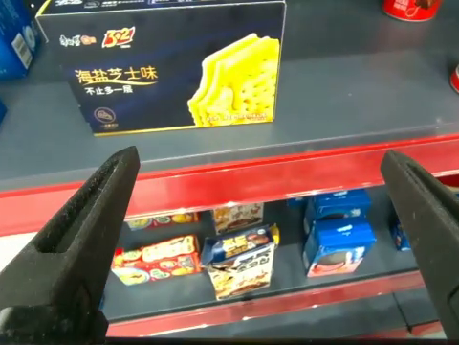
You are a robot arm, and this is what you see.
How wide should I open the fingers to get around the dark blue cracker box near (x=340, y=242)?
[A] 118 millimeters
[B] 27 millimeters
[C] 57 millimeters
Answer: A
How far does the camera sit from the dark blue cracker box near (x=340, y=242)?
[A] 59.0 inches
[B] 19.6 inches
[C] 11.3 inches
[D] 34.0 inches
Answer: B
